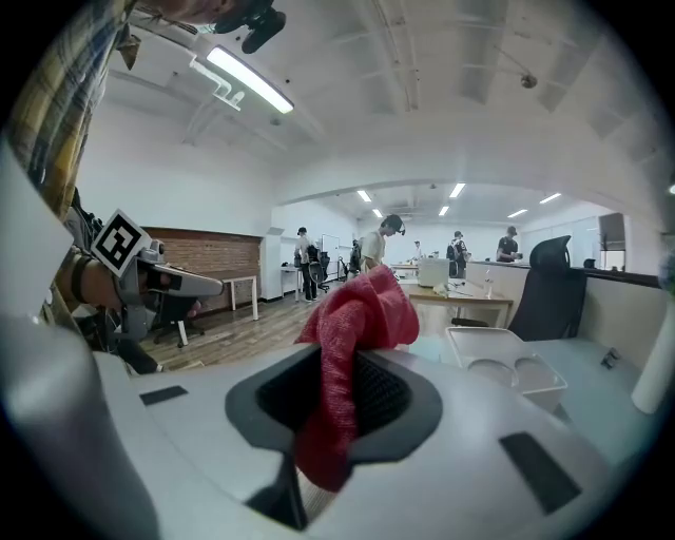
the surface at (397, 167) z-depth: 208 centimeters
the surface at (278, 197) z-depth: 300 centimeters
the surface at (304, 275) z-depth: 336 centimeters
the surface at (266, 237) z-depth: 306 centimeters
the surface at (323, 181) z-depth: 257 centimeters
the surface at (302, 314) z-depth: 264 centimeters
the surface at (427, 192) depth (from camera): 404 centimeters
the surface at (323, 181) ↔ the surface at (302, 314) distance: 234 centimeters
